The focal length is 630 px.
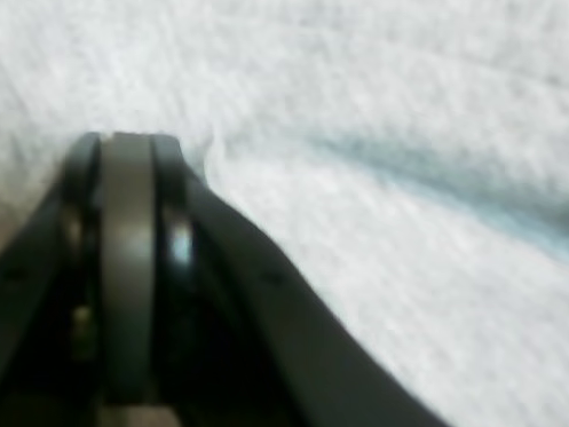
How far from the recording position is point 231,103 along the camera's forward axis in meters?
0.119

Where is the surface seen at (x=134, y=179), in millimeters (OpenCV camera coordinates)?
(-23, -5, 95)

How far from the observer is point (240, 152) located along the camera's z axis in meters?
0.119

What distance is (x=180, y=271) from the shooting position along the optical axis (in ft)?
0.304

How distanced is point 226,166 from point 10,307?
5.5 centimetres

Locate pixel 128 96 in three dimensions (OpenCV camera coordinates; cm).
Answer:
(-2.9, -2.2, 11.5)

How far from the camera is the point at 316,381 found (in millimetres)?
68

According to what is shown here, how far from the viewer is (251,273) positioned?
0.085m

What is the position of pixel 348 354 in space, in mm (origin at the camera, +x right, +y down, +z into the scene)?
(7, 16, 74)

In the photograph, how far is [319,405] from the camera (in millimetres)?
65

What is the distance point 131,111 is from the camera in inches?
4.53

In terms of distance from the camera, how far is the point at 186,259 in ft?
0.304

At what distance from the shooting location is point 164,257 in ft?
0.303
